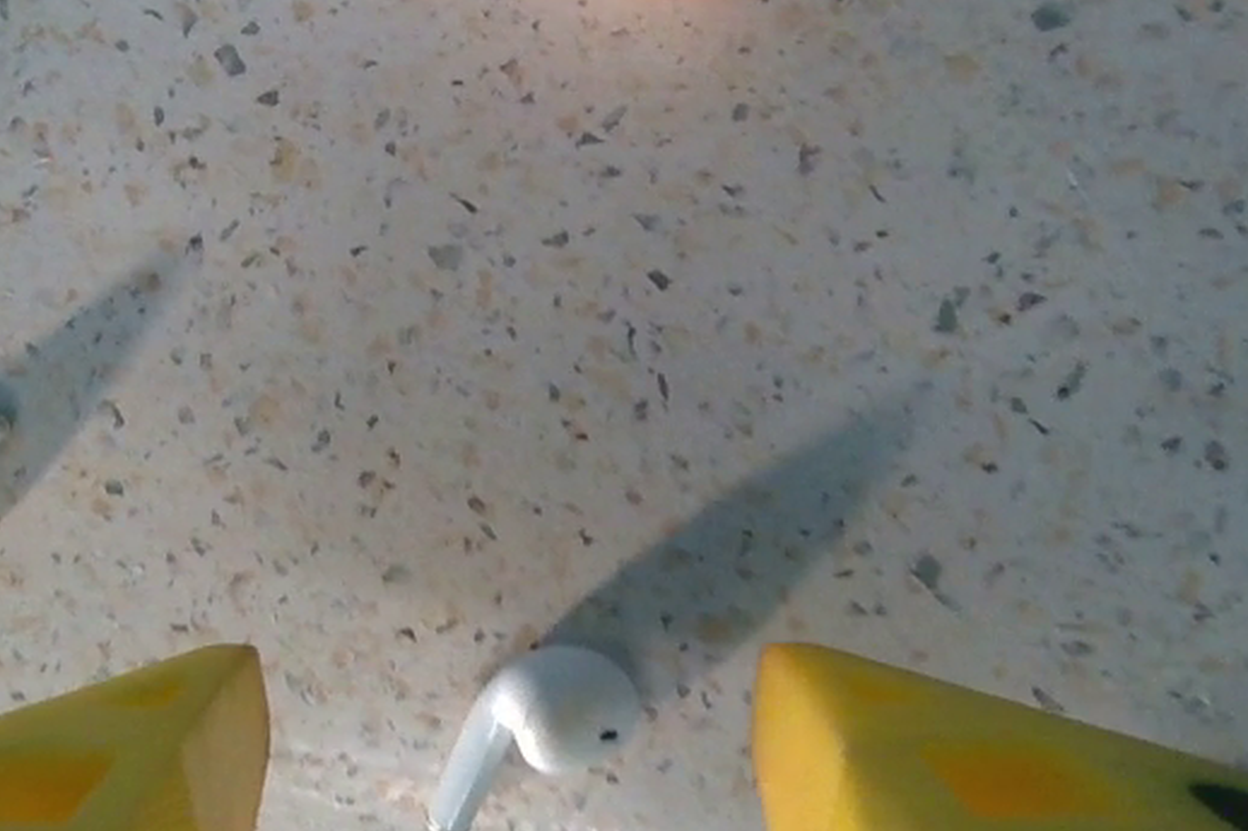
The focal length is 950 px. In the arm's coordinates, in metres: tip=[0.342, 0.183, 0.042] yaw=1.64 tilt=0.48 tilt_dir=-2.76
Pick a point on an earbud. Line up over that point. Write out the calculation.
Earbud: pixel (564, 702)
Going straight down, the gripper lands at: (545, 606)
Gap right in the picture ≈ 0.003 m
Gap up in the picture ≈ -0.008 m
Picture right, in the arm's axes = (cos(yaw), sin(yaw)) = (cos(1.64), sin(1.64)) = (-0.069, 0.998)
Picture up, in the arm's axes = (-sin(yaw), cos(yaw)) = (-0.998, -0.069)
Move = gap right * picture right + gap up * picture up = 0.003 * (-0.069, 0.998) + (-0.008) * (-0.998, -0.069) = (0.008, 0.004) m
Goal = tip + move = (0.342, 0.183) + (0.008, 0.004) = (0.350, 0.187) m
Distance to move = sqrt(0.008^2 + 0.004^2) = 0.009 m
Lined up already (within 0.02 m)? 0.009 < 0.02, so yes
